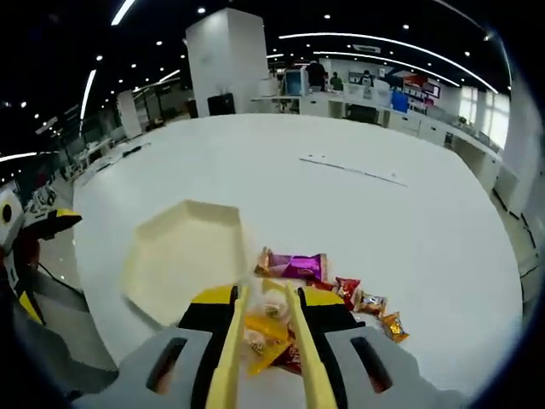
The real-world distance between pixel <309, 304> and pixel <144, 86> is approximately 646.2 cm.
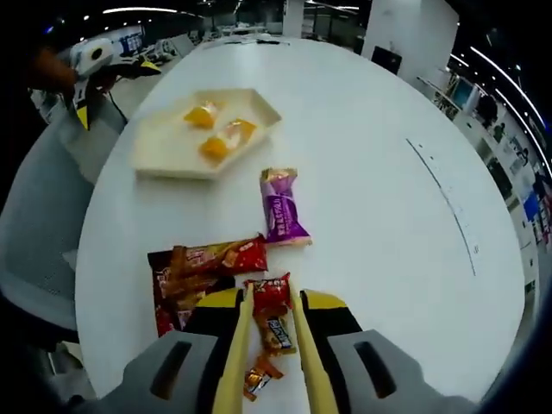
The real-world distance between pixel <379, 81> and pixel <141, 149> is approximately 79.1 cm.
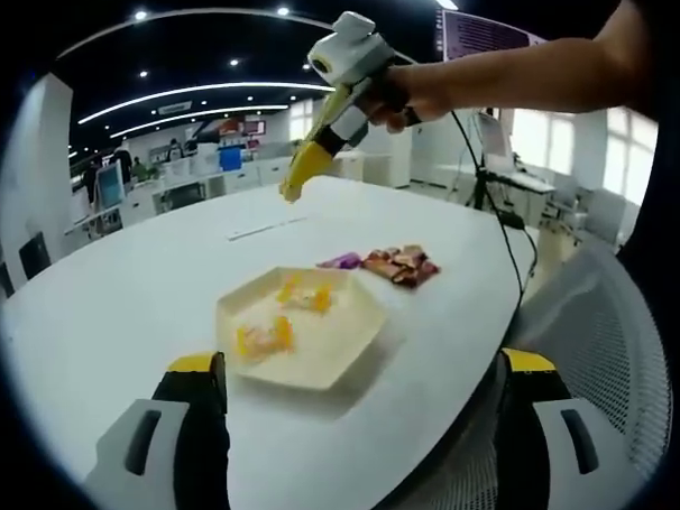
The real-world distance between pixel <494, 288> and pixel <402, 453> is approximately 31.8 cm.
